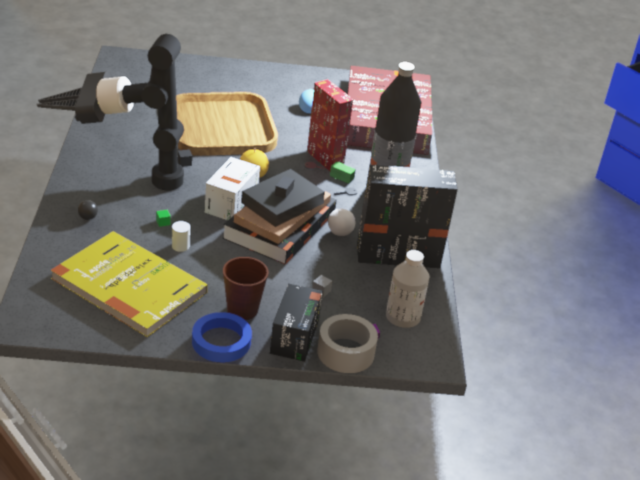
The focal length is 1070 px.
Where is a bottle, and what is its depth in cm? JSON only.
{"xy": [397, 121], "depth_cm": 221.3}
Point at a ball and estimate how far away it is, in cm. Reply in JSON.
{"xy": [87, 210], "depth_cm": 215.3}
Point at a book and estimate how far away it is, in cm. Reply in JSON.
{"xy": [129, 283], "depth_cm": 200.3}
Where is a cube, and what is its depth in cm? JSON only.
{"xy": [322, 285], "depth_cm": 204.8}
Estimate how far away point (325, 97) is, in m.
2.341
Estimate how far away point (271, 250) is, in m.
2.130
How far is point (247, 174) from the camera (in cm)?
223.5
